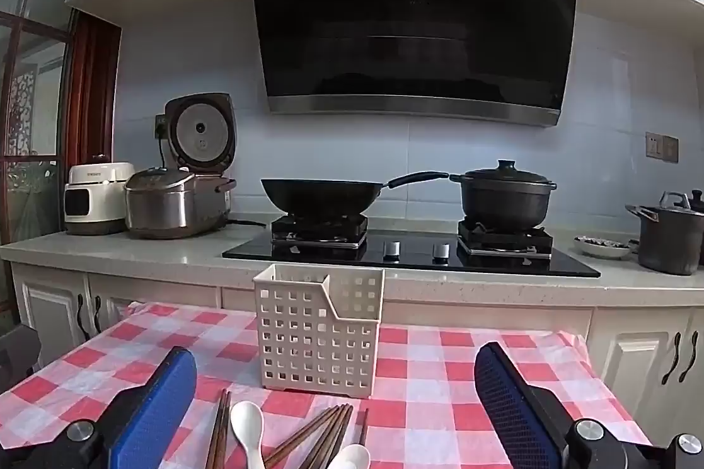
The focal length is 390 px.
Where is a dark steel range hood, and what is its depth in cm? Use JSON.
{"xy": [388, 5], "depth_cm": 88.6}
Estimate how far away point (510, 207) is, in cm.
80.6
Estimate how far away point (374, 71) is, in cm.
102.1
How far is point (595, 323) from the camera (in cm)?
62.9
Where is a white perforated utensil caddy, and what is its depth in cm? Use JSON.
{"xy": [318, 318], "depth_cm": 43.4}
